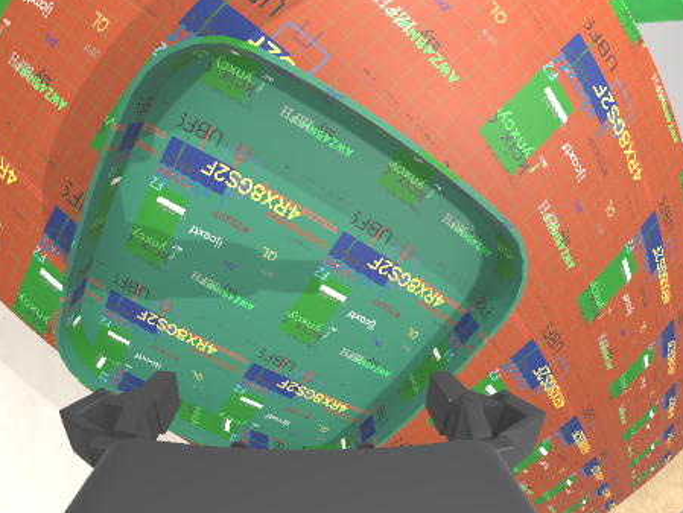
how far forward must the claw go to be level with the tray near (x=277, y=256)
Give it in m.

0.120

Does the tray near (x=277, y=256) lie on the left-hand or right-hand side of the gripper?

left

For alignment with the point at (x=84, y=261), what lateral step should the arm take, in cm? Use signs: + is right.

-16.1

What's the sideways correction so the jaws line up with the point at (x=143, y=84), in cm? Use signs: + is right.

-9.0

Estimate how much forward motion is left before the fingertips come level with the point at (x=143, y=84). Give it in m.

0.063

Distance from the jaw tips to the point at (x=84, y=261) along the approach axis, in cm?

9.9

